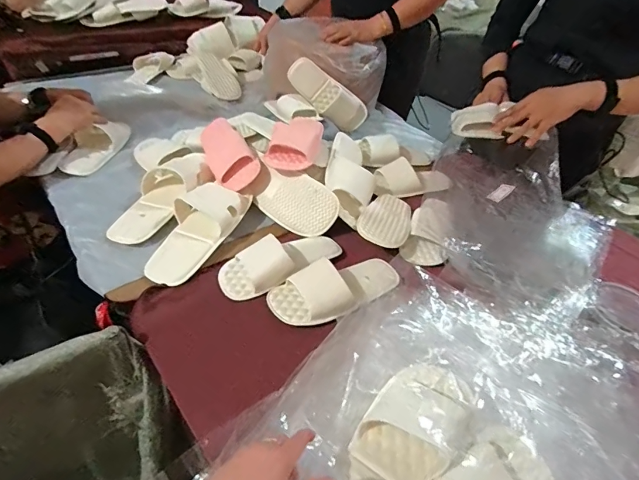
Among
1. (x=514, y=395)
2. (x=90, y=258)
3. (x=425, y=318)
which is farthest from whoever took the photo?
(x=90, y=258)

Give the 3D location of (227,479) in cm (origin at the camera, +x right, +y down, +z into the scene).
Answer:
(-8.5, 22.3, 36.5)

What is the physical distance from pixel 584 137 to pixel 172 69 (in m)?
1.304

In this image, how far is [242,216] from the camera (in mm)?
802

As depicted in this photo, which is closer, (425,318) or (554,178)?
(425,318)

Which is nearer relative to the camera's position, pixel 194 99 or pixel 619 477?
pixel 619 477

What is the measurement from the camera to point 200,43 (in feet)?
4.834

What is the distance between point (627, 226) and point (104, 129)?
141.0cm

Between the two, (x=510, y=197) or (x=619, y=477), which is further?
(x=510, y=197)

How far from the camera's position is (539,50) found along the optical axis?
1.024 m

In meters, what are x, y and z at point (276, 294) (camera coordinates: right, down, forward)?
(-0.074, 0.095, 0.677)

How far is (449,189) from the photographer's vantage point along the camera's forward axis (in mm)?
982

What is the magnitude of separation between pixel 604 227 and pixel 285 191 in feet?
2.585

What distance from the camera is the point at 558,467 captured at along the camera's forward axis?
1.612ft

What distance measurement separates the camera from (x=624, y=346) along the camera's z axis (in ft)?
1.900

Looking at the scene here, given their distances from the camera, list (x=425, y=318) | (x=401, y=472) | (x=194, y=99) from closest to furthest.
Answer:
(x=401, y=472) < (x=425, y=318) < (x=194, y=99)

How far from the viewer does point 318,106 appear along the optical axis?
1110 millimetres

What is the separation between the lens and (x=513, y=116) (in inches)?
32.86

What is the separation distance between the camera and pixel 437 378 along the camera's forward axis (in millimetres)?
545

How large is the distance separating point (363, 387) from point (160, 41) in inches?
59.32

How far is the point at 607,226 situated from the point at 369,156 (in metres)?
0.612

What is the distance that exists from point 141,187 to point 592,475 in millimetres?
896

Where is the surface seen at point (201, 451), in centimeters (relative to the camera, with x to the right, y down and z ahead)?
(-14.0, 24.9, 46.3)
